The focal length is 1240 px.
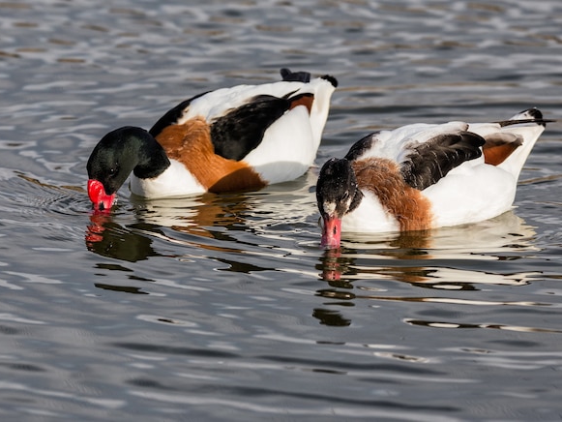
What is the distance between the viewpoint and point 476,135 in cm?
1120

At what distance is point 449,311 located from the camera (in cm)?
890

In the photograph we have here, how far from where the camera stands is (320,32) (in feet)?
55.9

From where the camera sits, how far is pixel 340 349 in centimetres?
820

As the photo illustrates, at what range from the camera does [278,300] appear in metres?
9.11

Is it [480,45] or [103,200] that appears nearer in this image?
[103,200]

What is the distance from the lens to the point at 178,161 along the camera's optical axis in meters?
12.6

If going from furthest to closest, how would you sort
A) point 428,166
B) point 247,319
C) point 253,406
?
point 428,166, point 247,319, point 253,406

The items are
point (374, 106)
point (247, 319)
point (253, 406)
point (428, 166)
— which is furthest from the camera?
point (374, 106)

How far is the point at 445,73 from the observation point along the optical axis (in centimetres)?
1559

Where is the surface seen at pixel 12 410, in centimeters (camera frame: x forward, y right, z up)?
(738, -160, -119)

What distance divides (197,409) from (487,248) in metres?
3.98

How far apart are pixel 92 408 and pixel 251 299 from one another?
204 centimetres

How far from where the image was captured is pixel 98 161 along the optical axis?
1160 centimetres

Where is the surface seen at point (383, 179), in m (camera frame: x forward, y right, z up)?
(10.84, 0.90, 0.27)

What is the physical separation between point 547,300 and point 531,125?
330 cm

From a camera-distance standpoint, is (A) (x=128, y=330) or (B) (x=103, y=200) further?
(B) (x=103, y=200)

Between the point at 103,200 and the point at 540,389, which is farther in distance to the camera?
the point at 103,200

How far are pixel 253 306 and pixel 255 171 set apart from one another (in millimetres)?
3951

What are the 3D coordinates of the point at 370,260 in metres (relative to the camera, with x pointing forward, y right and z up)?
(10.13, 0.73, -0.41)

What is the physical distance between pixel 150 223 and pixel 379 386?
4351 millimetres

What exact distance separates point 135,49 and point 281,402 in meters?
9.75

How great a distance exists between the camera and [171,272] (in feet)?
32.2
